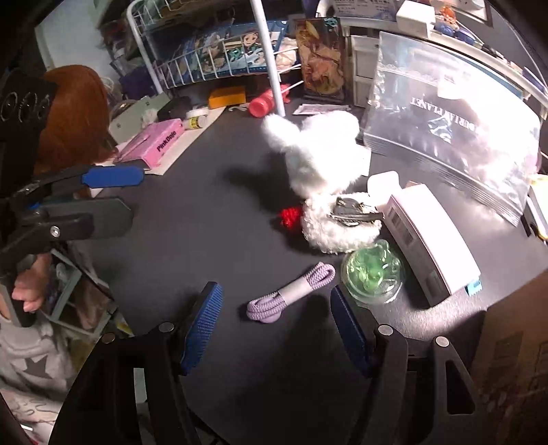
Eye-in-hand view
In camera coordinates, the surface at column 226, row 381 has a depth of 11.1 cm.
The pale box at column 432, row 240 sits 11.0 cm from the camera.
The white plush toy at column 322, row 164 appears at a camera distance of 12.9 cm.
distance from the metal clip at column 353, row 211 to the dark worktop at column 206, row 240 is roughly 12.4 cm
